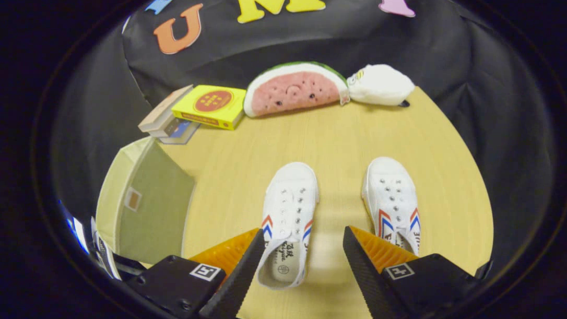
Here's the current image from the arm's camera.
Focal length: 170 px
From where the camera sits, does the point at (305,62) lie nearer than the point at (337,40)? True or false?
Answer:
true
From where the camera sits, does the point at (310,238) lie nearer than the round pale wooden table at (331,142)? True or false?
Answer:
true
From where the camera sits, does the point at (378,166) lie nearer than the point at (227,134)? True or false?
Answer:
true
